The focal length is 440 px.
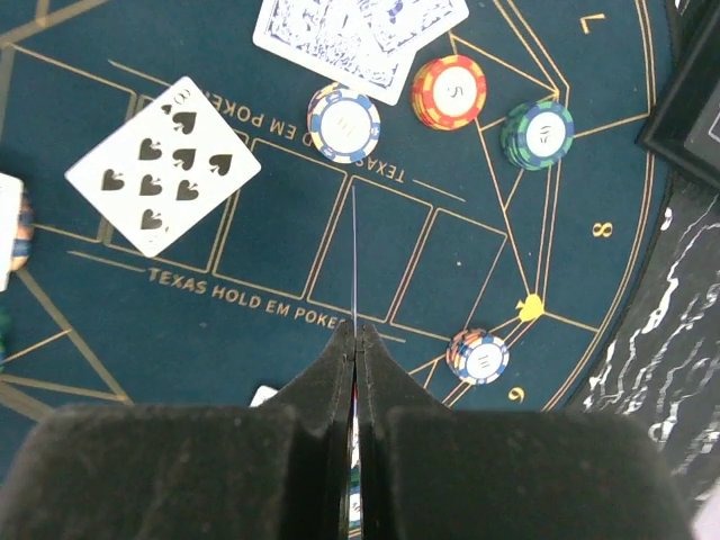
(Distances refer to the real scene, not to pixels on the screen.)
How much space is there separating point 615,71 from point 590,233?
0.112 m

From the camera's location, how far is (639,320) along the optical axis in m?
0.378

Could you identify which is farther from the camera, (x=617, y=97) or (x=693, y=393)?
(x=693, y=393)

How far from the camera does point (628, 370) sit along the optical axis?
0.394m

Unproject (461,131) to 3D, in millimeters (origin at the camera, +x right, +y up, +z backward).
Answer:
(66, 93, -285)

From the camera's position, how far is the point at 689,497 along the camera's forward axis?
47.7cm

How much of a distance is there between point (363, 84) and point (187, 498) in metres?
0.260

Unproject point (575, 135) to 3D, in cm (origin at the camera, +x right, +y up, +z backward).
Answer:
(14.9, 9.6, -30.3)

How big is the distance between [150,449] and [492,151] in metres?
0.297

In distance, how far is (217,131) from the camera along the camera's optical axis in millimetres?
252

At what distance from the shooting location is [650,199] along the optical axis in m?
0.333

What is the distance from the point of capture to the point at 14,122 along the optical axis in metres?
0.230

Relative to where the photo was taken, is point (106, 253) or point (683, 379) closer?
point (106, 253)

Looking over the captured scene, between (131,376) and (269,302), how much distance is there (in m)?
0.103

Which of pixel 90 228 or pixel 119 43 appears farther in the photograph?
pixel 90 228

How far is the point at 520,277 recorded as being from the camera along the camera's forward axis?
331 mm

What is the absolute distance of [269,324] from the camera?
0.299m

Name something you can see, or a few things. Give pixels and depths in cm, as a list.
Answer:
- card [353,259]: 29.7 cm
- poker mat [281,259]: 28.6 cm
